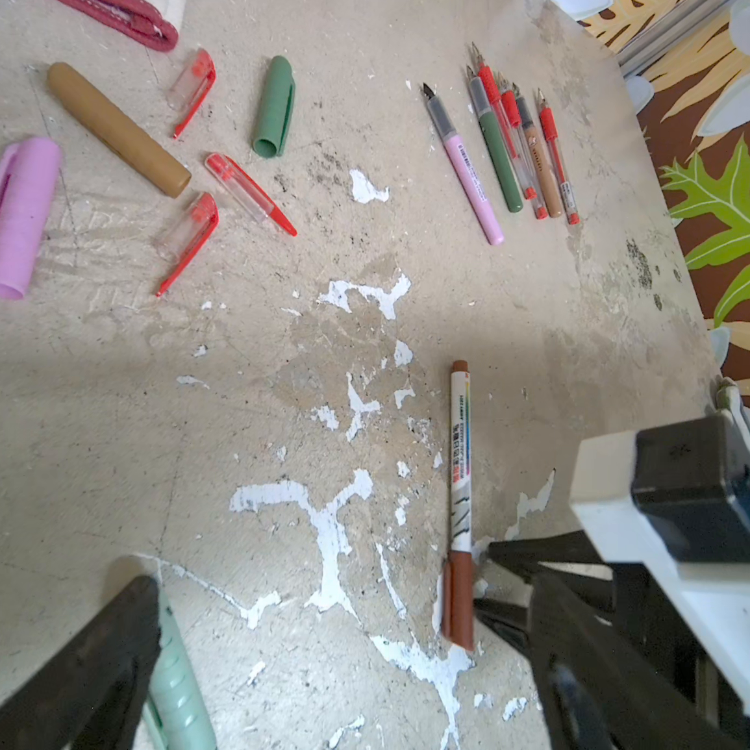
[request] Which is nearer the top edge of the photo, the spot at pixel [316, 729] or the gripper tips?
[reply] the gripper tips
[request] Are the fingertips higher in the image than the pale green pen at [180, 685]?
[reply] yes
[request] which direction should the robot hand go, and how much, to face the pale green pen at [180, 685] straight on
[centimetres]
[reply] left: 5.3 cm; down: 6.4 cm
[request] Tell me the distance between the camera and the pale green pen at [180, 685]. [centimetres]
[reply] around 14.1 cm
